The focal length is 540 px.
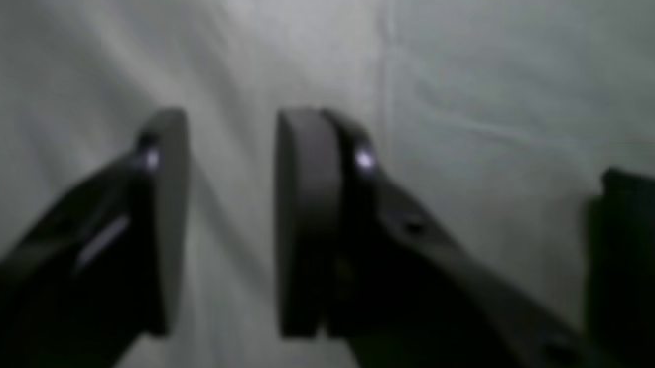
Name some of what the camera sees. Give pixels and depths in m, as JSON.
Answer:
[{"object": "cover", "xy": [387, 13], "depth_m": 0.309}]

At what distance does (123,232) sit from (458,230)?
218mm

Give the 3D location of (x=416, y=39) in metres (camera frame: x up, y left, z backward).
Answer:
(0.080, -0.047, -0.307)

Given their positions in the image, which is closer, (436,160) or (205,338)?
(205,338)

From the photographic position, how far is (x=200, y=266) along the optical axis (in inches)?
9.95

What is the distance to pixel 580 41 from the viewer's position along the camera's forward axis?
323 millimetres

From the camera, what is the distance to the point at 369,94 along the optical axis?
0.293 metres

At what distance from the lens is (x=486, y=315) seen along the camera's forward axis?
0.227 feet

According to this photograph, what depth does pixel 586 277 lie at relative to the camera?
0.284 m

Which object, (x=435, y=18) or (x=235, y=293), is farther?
(x=435, y=18)

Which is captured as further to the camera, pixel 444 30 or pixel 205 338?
pixel 444 30

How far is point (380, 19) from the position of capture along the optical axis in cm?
30.7

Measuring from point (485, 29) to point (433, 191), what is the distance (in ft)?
0.333

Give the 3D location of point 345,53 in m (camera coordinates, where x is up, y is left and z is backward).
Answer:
(0.071, -0.009, -0.297)

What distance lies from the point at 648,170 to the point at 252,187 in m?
0.204

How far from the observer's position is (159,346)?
0.239 metres

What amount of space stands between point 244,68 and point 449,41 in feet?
0.374

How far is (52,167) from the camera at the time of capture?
9.95 inches
